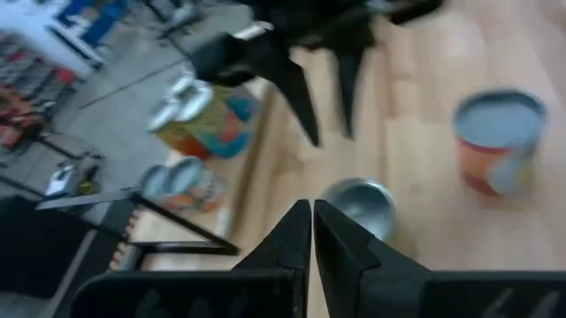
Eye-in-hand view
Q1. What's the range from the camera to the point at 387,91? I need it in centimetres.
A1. The camera is 43.4 cm from the point at 387,91.

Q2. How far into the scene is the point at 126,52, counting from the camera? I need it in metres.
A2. 4.967 m from the camera.

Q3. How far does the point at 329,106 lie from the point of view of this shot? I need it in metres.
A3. 0.480 m or so.

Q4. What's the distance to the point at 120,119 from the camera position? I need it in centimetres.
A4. Its depth is about 339.5 cm.

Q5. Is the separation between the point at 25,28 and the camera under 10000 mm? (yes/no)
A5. Yes

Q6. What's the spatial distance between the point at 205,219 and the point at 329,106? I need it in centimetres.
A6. My estimate is 26.6 cm.

